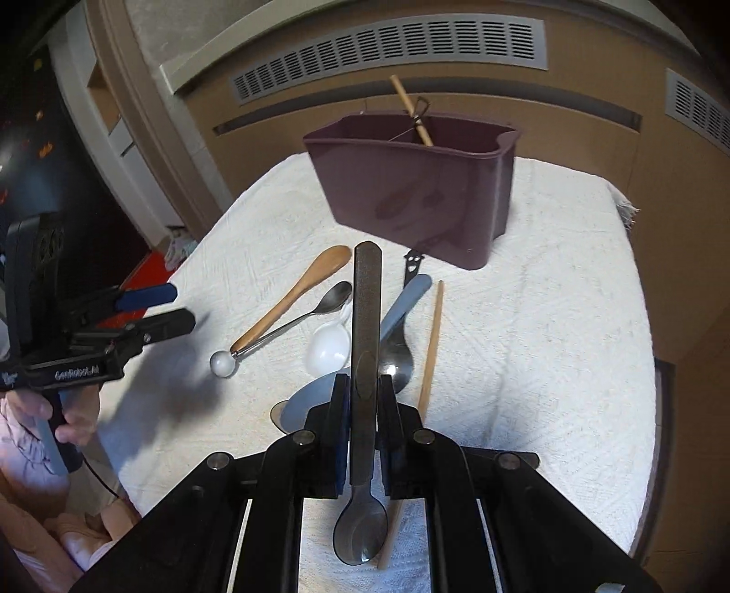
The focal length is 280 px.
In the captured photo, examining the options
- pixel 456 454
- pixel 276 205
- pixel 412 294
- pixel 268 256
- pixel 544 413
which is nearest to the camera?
pixel 456 454

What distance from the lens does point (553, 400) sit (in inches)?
5.59

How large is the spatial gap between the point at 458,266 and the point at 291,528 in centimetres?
22.0

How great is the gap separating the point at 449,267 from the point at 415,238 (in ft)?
0.13

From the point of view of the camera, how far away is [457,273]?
0.22 meters

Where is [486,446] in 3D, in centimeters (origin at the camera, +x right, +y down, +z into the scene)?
(7.2, 8.0, 13.9)

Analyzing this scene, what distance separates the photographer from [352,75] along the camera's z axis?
0.34 metres

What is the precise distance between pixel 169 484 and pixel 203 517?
193 mm

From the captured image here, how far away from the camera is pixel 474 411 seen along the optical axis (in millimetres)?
154

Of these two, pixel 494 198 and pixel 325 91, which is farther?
pixel 325 91

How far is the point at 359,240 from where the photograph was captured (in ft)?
0.91

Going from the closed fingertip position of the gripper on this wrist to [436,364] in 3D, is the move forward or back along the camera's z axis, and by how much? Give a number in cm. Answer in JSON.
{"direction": "forward", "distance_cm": 5.1}

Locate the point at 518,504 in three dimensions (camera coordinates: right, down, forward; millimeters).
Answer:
(36, 46, 46)

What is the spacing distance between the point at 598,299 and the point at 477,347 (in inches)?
4.81

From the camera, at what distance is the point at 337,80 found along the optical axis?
0.35 meters

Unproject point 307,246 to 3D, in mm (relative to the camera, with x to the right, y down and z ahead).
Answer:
(-59, -66, 289)

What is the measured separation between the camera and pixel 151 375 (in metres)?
0.23

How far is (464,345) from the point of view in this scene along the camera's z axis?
183mm

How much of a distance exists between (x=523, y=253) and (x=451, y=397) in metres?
0.15

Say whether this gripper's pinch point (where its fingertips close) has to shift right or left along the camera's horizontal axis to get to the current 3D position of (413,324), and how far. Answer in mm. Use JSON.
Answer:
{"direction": "right", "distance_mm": 36}

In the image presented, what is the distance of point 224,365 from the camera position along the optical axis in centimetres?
20.7

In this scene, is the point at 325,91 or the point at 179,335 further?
the point at 325,91

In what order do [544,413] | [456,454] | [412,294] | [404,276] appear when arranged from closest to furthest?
1. [456,454]
2. [544,413]
3. [412,294]
4. [404,276]

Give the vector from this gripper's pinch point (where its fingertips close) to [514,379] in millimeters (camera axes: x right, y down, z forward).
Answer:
(97, 9, 29)

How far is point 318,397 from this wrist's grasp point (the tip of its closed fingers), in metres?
0.06

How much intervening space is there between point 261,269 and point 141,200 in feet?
6.26

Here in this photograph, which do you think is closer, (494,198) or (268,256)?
(494,198)
